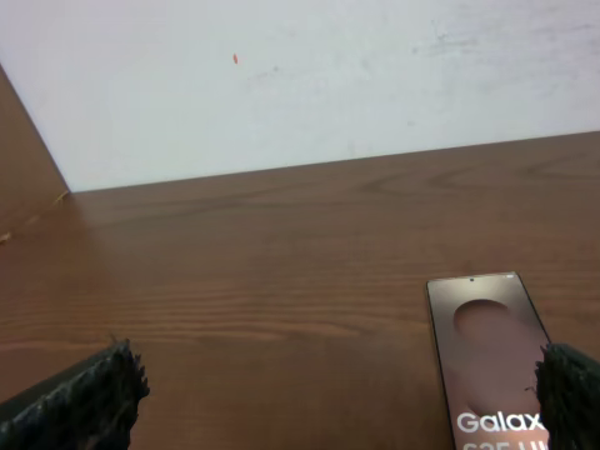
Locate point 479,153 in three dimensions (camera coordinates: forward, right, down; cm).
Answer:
(54.4, 24.8, -9.9)

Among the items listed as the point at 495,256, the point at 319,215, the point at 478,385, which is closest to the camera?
the point at 478,385

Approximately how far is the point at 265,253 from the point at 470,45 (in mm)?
370

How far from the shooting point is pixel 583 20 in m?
0.47

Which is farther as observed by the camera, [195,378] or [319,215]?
[319,215]

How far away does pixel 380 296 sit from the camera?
0.35 meters

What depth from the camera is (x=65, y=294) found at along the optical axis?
0.45 m

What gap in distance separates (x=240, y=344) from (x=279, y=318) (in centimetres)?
3.9

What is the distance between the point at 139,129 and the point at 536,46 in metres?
0.57

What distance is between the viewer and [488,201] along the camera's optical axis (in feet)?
1.43

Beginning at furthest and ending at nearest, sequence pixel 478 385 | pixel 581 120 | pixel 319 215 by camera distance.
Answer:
pixel 581 120 → pixel 319 215 → pixel 478 385

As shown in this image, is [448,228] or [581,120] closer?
[448,228]

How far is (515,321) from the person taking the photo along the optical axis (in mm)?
293

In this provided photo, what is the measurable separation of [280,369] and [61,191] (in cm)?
58.3

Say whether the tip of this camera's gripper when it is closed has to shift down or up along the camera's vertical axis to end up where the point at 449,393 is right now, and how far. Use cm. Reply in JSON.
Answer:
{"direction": "down", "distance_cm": 7.5}

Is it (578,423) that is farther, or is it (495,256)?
(495,256)

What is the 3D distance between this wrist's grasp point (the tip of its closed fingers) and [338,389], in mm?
201

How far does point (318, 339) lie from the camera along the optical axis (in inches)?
12.65

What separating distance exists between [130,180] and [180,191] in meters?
0.12

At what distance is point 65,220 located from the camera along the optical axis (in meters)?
0.63

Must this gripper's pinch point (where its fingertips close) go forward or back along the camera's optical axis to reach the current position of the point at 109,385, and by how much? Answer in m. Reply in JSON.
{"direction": "back", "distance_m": 0.022}

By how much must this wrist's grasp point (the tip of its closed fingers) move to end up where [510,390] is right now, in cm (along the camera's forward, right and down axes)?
(15.3, 12.8, 7.2)

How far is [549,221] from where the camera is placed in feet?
1.26

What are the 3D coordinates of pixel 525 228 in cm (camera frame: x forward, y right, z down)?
(38.4, 22.3, 0.3)

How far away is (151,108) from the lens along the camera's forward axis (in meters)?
0.62

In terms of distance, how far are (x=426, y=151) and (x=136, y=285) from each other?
41.7 centimetres

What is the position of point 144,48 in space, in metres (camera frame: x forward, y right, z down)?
(0.578, -0.215, -0.246)
